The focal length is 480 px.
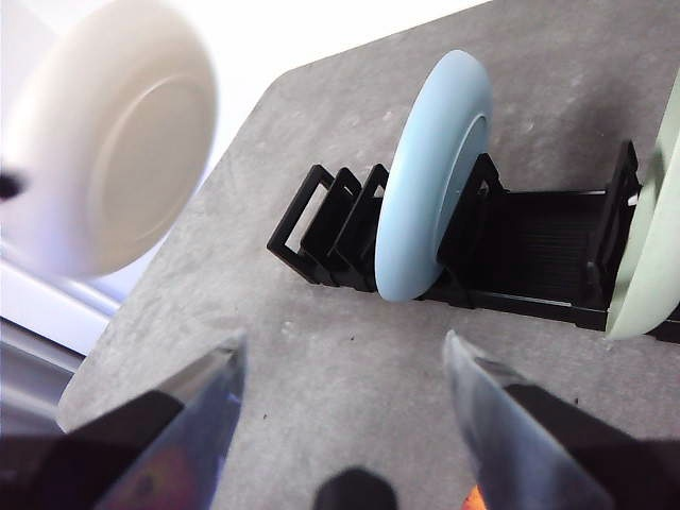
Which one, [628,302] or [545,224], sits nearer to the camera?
[628,302]

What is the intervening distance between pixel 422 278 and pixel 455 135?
11.0 cm

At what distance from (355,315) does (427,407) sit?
135 mm

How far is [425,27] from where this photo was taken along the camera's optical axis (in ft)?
2.444

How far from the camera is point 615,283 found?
33.3 cm

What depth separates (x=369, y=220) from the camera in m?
0.497

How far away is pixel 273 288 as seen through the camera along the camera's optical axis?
606 millimetres

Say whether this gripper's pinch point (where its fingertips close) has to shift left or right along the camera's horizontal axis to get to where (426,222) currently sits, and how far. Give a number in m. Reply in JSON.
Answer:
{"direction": "right", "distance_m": 0.051}

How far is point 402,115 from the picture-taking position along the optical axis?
64.6 cm

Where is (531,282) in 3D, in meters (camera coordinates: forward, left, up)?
(0.389, -0.148, -0.023)

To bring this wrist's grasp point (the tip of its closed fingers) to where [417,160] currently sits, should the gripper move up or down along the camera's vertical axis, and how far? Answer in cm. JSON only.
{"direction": "up", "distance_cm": 8.2}

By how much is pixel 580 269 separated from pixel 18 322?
5.029ft

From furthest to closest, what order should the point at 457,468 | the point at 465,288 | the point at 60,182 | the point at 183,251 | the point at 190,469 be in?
the point at 183,251 > the point at 465,288 > the point at 457,468 > the point at 60,182 > the point at 190,469

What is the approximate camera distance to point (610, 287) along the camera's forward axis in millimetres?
327

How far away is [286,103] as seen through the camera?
3.015 feet

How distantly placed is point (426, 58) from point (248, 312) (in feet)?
1.428

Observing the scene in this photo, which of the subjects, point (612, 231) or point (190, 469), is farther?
point (612, 231)

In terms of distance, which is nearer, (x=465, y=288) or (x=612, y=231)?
(x=612, y=231)

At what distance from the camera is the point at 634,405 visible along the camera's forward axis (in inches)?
11.91

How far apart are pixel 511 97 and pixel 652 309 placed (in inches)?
14.46

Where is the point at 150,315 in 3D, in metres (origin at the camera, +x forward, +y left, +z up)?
(0.766, 0.315, -0.098)

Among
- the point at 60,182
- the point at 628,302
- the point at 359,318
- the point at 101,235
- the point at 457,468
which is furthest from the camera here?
the point at 359,318

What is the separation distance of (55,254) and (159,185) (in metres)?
0.079

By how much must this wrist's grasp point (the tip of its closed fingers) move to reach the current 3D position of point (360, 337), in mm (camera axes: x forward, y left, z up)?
(339, -12, -57)

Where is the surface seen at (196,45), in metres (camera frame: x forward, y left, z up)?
(0.330, 0.104, 0.143)

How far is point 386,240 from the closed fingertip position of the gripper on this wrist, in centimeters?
17.6

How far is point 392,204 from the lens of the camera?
0.963ft
